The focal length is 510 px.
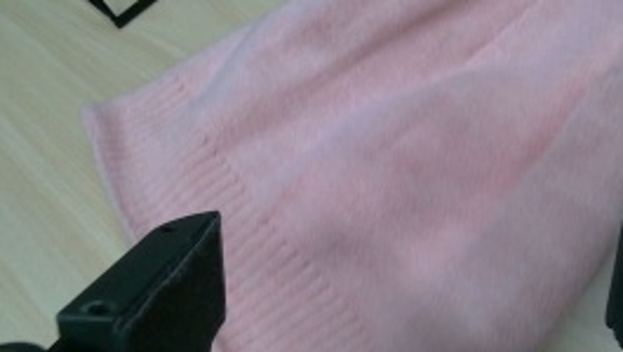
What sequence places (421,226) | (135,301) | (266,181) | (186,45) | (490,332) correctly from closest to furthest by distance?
(135,301) < (490,332) < (421,226) < (266,181) < (186,45)

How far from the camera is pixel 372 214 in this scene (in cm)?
16.9

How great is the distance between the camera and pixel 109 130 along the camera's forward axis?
22.1 centimetres

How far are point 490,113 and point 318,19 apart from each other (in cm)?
7.6

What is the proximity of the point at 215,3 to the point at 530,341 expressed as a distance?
0.227m

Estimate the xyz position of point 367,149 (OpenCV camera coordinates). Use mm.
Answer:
(20, -9, 176)

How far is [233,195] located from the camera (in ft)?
0.615

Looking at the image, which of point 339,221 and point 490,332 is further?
point 339,221

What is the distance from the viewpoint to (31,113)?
27.5 centimetres

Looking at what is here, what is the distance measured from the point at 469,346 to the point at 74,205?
0.594 feet

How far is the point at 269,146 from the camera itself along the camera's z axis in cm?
19.3

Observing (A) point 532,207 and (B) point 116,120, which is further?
(B) point 116,120

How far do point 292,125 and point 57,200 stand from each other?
0.120 m

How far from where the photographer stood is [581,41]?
0.551ft

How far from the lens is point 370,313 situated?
0.157 m

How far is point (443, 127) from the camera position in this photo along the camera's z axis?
0.558 feet

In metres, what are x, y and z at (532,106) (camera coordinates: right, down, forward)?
(0.074, -0.023, 0.165)

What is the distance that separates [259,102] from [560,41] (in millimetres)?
111

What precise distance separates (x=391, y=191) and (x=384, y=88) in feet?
0.142

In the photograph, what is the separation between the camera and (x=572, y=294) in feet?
0.464

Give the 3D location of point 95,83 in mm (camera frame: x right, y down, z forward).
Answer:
(-109, -47, 274)

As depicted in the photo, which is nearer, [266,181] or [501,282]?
[501,282]

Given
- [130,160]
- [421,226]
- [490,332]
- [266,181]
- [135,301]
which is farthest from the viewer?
[130,160]
